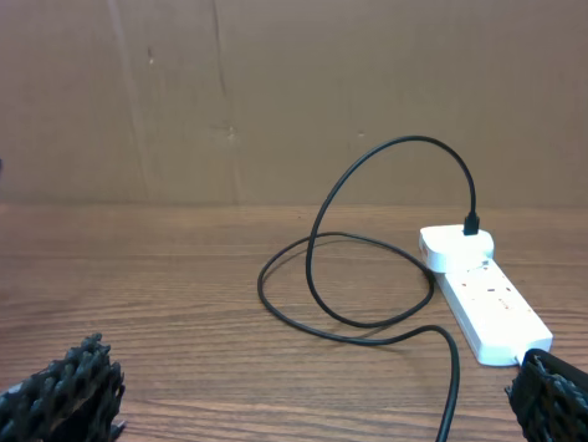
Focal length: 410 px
The gripper must shift which way to line up with the white adapter block near (x=455, y=250), left or right? Return JSON.
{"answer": "right"}
Would the white adapter block near (x=455, y=250) remain out ahead of the end effector after it moves 16 in forward? Return JSON.
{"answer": false}
